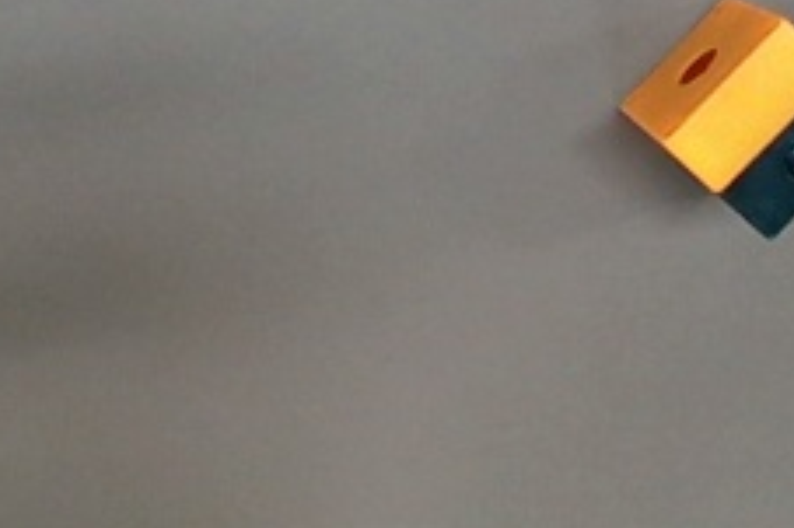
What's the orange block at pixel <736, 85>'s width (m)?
approx. 0.070 m
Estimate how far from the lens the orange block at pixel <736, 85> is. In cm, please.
approx. 55.1 cm
